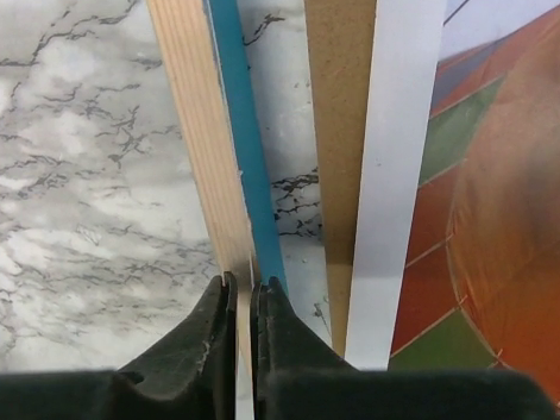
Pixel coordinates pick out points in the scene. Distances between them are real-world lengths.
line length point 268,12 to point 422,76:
4.5 cm
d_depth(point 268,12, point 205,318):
2.5 cm
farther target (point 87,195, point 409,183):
Point 87,195
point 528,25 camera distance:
10.9 cm
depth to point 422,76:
12.2 cm
